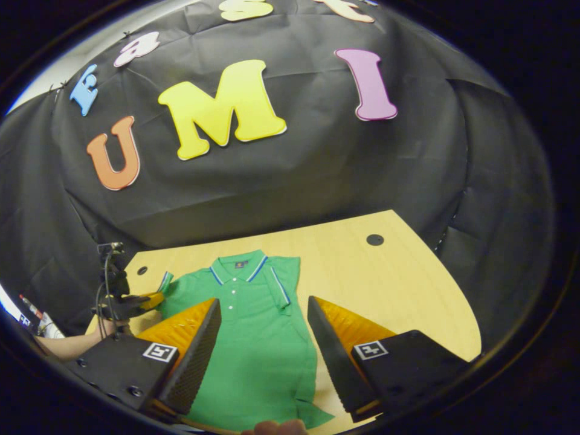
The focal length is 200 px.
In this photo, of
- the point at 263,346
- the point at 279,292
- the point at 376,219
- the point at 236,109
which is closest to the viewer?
the point at 263,346

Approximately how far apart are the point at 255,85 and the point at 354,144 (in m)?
0.357

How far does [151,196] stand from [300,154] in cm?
54.0

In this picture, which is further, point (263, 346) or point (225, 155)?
point (225, 155)

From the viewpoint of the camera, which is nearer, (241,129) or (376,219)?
(241,129)

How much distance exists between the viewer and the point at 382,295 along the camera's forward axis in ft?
1.215

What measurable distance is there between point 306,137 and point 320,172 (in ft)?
0.425

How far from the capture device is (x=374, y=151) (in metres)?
0.550

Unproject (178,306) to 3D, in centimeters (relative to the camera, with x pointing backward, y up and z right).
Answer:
(-40.4, -27.2, -29.1)

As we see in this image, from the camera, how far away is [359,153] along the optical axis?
55.3 cm

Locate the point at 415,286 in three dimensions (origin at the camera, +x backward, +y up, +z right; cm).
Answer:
(-36.4, -17.8, 31.0)

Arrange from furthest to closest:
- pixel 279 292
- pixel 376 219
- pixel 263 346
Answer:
pixel 376 219, pixel 279 292, pixel 263 346

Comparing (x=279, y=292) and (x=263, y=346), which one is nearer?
(x=263, y=346)

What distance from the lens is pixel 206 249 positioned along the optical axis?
643 millimetres

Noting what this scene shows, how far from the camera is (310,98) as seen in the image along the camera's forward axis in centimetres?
46.1

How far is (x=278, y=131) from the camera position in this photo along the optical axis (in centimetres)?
50.7

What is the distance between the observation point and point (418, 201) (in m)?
0.643

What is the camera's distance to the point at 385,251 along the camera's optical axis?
49.2cm

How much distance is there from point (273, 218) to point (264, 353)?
47.6cm

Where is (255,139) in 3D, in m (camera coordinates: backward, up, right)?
(-0.515, 0.257, -0.092)

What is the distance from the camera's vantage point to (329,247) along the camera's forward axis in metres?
0.558

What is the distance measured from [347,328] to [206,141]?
0.600m

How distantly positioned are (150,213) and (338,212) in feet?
2.282
